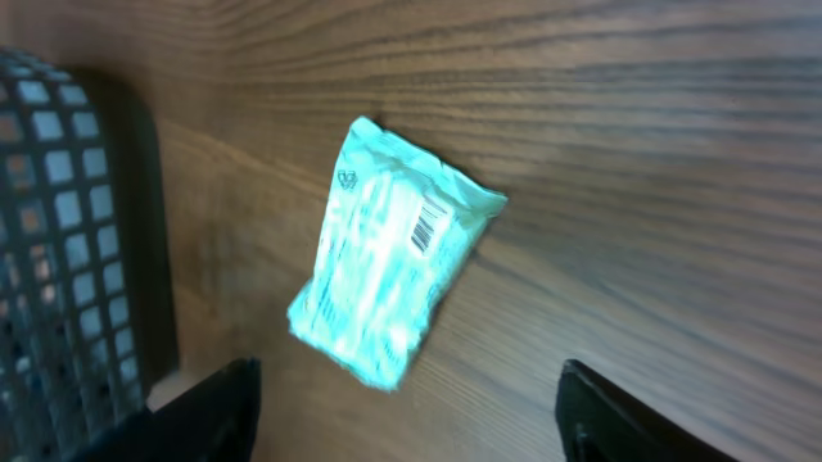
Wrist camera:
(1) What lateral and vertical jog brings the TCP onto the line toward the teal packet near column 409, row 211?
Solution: right: 0.0 centimeters / up: 0.1 centimeters
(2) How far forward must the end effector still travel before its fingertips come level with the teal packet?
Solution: 10.1 centimeters
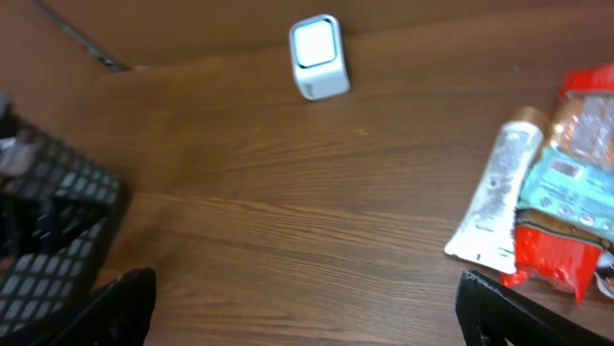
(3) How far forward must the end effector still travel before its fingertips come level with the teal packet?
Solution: 22.4 centimeters
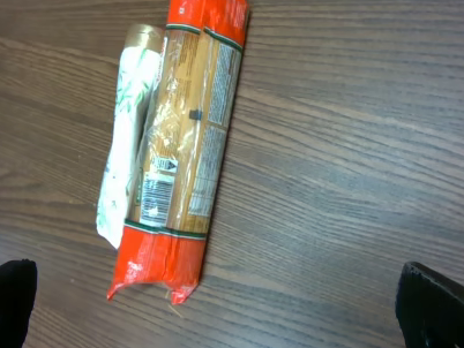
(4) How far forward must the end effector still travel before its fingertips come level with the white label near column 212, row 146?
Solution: 24.1 centimeters
